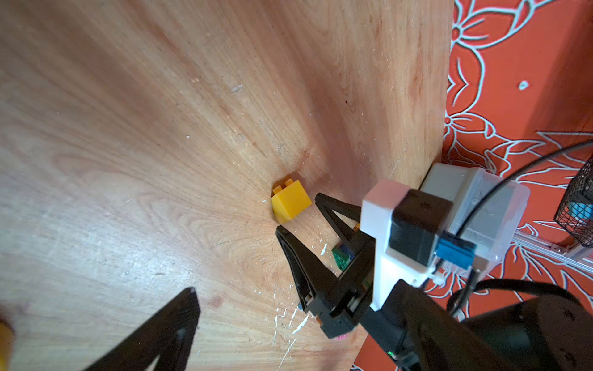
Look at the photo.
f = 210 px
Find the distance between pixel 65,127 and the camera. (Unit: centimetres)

10.9 centimetres

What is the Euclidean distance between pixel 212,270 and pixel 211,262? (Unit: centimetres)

1.0 centimetres

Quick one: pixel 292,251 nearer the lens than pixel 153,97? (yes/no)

no

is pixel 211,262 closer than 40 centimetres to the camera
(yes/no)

yes

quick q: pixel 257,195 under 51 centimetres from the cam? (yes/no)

yes

